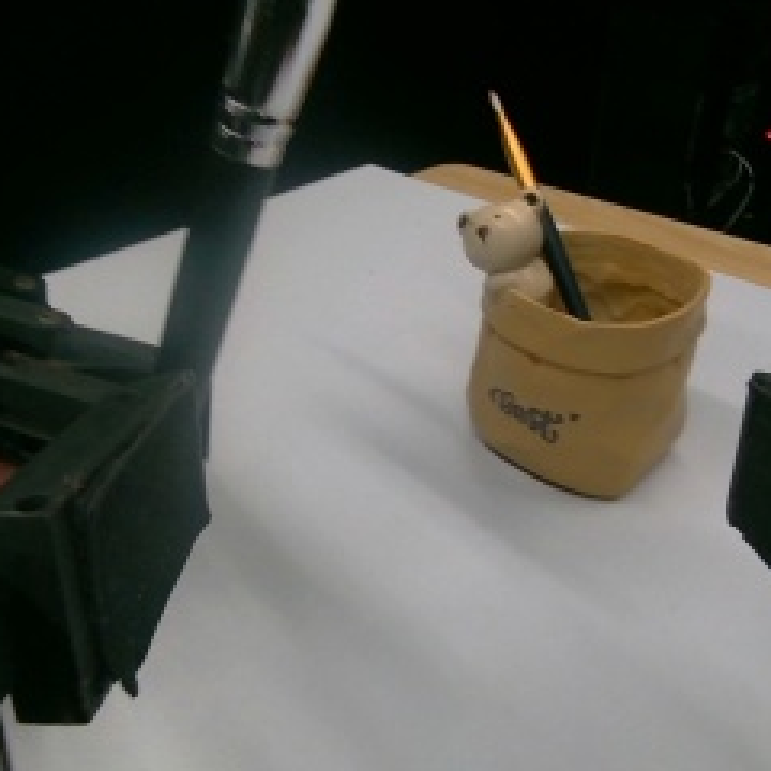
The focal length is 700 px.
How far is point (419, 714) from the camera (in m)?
0.198
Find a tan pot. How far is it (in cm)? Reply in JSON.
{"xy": [576, 380], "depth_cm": 23.4}
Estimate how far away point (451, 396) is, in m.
0.323
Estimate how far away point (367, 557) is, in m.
0.247
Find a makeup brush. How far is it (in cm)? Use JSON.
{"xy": [557, 255], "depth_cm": 26.2}
